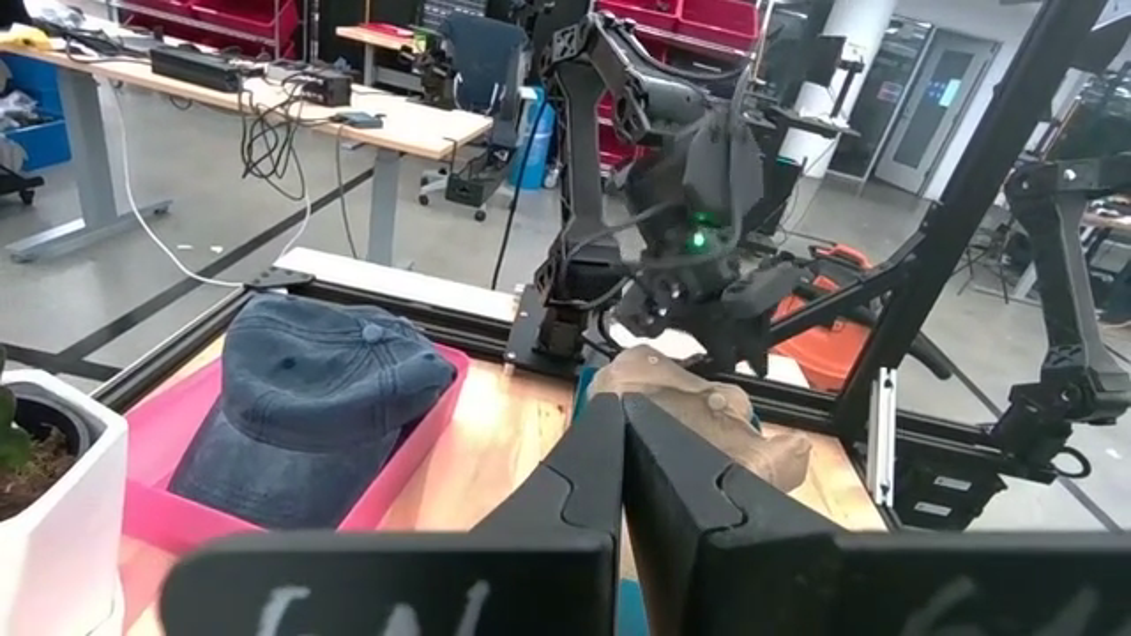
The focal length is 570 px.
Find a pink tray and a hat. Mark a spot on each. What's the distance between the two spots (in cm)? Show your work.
Pink tray: pixel (170, 522), depth ≈ 36.8 cm
Hat: pixel (340, 377), depth ≈ 46.2 cm
Offset across the image ≈ 11.3 cm
Depth offset = 46.2 - 36.8 = 9.4 cm
Straight-line distance = √(offset across the image² + depth offset²) = √(11.3² + 9.4²) = 14.7 cm
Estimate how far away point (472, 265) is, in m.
2.959
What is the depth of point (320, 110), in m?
1.903
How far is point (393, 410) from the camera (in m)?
0.437
